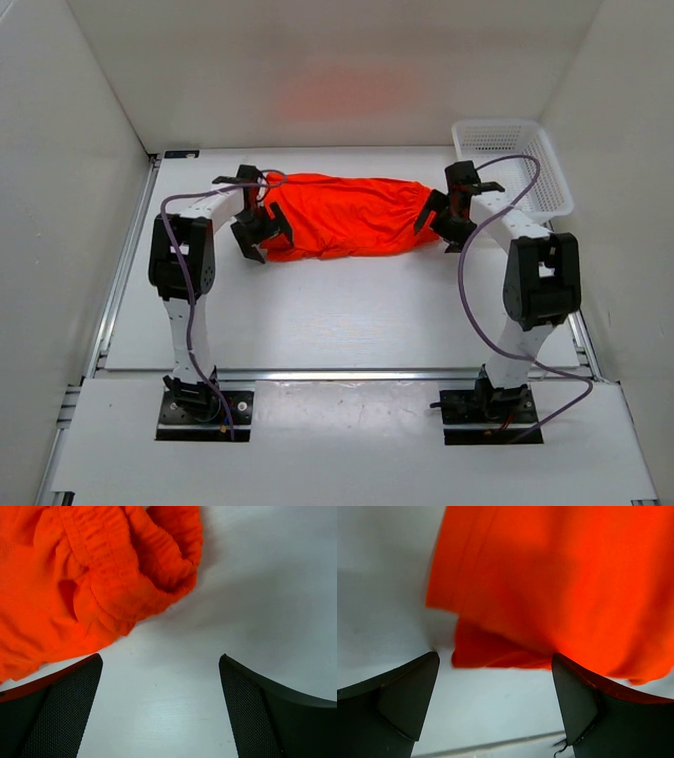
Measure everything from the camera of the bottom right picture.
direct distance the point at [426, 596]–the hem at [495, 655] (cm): 6.4
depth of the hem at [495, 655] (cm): 15.0
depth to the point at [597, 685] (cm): 8.5
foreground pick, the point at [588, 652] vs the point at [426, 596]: point at [426, 596]
